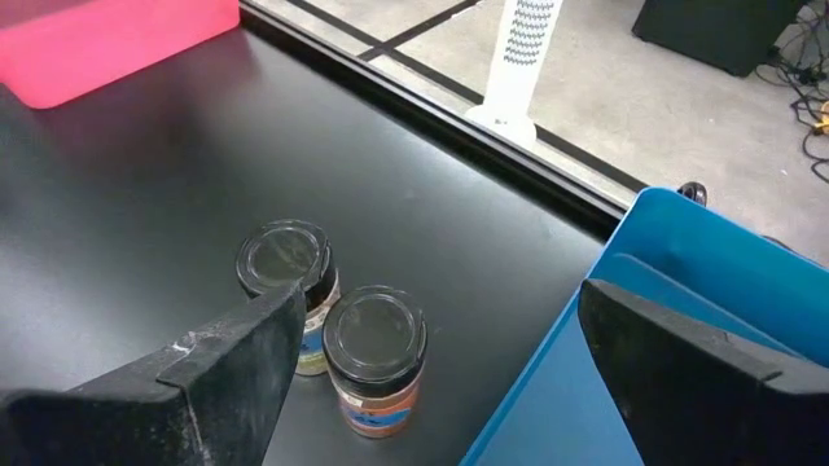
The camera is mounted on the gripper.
Measured against the claw, the blue plastic bin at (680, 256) lies right.
Measured against the claw, the black-capped spice jar at (376, 322) lies left.
To bring the jaws onto the black-capped spice jar at (376, 322) vertically in the wrist view, the gripper should travel 4.2cm down.
